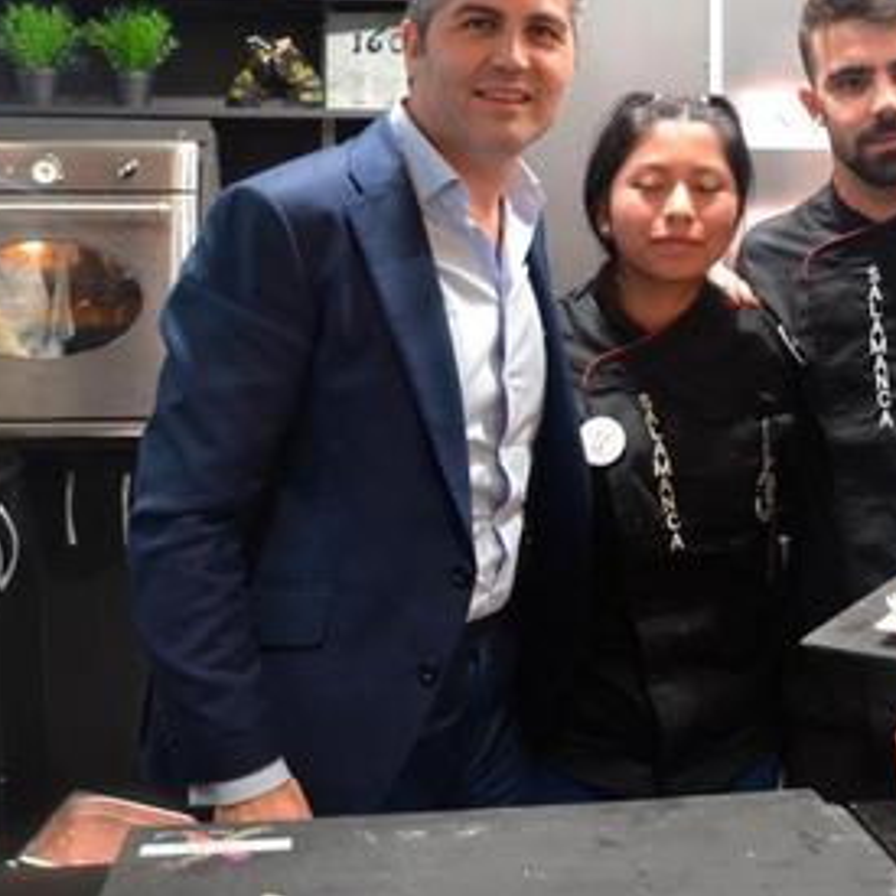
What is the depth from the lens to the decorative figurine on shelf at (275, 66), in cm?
431.2
